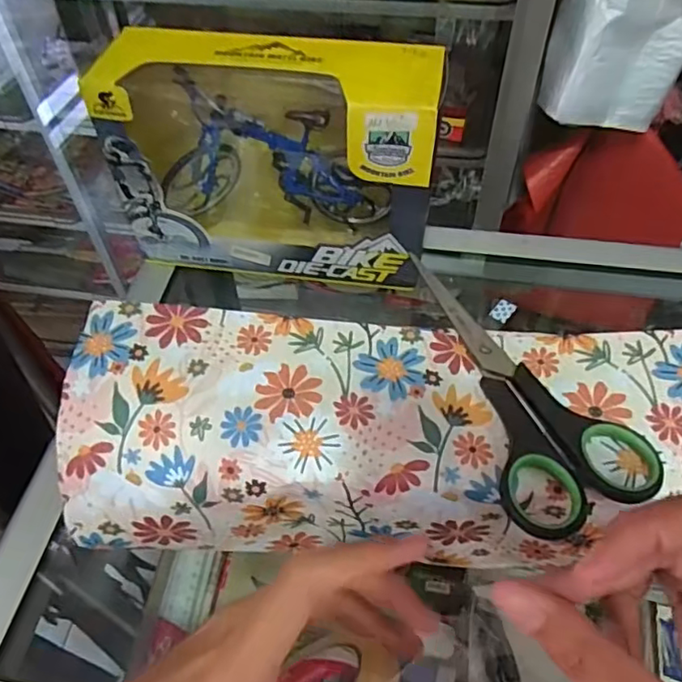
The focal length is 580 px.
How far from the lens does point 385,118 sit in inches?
12.95

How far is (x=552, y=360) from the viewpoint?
274 mm

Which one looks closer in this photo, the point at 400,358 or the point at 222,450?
the point at 222,450

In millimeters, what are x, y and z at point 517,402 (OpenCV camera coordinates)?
(78, 27, 258)

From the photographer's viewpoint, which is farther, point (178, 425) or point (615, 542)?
point (178, 425)

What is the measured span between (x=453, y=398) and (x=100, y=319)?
0.555 feet

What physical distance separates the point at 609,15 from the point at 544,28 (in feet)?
0.251

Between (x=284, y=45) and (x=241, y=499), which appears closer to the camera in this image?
(x=241, y=499)

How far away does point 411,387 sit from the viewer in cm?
26.6

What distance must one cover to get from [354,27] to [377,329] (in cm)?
108.2

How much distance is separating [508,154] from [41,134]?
2.698 ft

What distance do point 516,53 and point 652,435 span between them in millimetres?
651

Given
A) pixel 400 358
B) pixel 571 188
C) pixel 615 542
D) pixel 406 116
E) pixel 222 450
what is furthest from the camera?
pixel 571 188

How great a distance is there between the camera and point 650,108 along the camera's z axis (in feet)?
2.648

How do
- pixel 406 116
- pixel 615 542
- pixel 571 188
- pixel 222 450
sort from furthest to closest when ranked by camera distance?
pixel 571 188 > pixel 406 116 > pixel 222 450 > pixel 615 542

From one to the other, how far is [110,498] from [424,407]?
0.144 meters

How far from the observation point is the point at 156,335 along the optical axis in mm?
273

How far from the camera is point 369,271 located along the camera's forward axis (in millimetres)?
425

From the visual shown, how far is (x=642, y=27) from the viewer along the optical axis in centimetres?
73.0

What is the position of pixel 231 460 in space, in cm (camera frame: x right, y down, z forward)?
(-4.6, 5.1, 24.7)

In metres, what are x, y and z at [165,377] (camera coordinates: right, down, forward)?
(-0.079, 0.017, 0.262)

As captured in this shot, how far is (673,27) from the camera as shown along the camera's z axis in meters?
0.736

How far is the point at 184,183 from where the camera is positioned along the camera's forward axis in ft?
1.335
